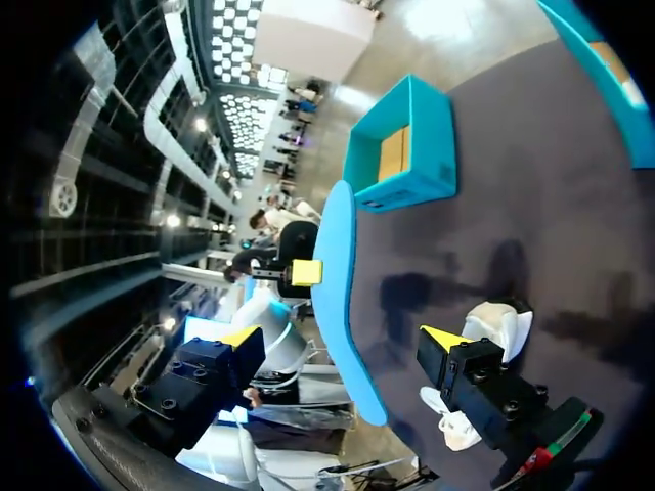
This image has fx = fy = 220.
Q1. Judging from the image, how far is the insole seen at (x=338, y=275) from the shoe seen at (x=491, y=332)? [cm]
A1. 21.4

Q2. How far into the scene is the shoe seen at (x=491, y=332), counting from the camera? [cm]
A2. 21.1

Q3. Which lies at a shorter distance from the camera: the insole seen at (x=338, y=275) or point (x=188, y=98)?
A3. insole seen at (x=338, y=275)

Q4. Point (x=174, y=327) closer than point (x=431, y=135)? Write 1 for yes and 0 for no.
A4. 0

